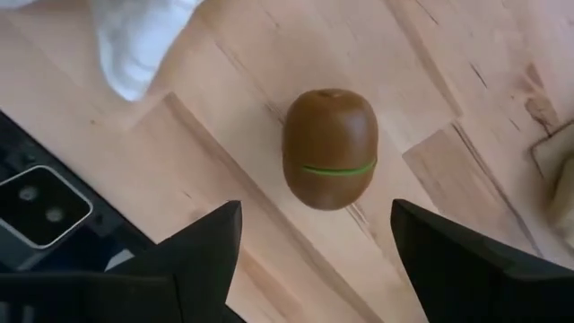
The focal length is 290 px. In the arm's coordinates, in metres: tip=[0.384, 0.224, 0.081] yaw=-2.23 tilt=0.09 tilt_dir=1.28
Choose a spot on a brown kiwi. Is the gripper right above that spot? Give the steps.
Brown kiwi: at (332, 129)
Spot straight below the gripper: (321, 176)
Error right in the picture: about 0.004 m
Error up in the picture: about 0.022 m
Picture right, in the arm's axes = (cos(yaw), sin(yaw)) = (cos(-2.23), sin(-2.23)) = (-0.612, -0.790)
Picture up, in the arm's axes = (-sin(yaw), cos(yaw)) = (0.790, -0.612)
Move = error right * picture right + error up * picture up = 0.004 * (-0.612, -0.790) + 0.022 * (0.790, -0.612) = (0.015, -0.017) m
Target = tip + move = (0.384, 0.224) + (0.015, -0.017) = (0.399, 0.207) m
Length of the move = sqrt(0.015^2 + (-0.017)^2) = 0.023 m
Lined up (within 0.02 m)? 0.023 >= 0.02, so no
